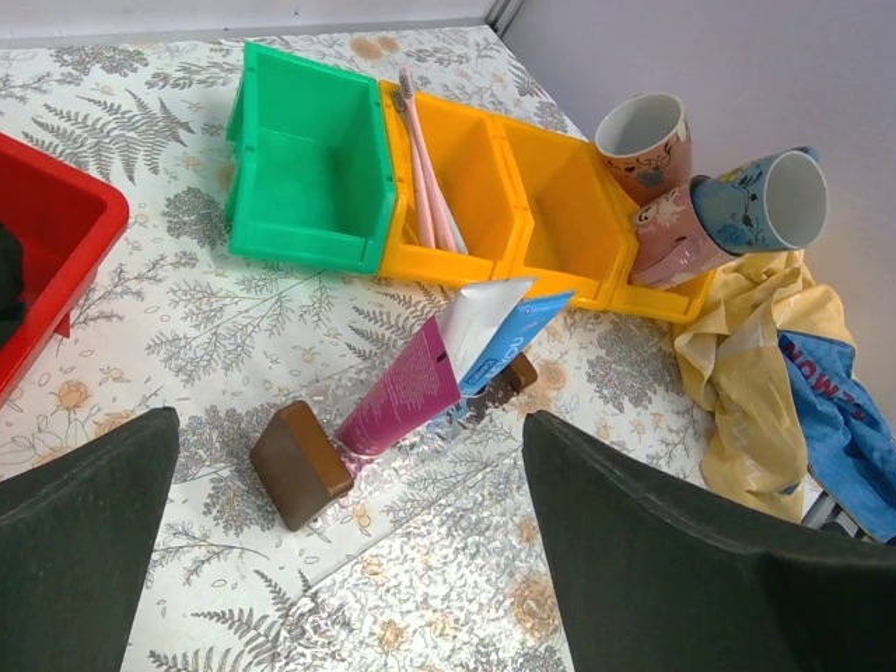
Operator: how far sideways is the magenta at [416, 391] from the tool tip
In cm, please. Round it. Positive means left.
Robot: -3
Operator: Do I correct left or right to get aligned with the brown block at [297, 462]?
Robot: left
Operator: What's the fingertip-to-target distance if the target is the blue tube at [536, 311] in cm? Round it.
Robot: 23
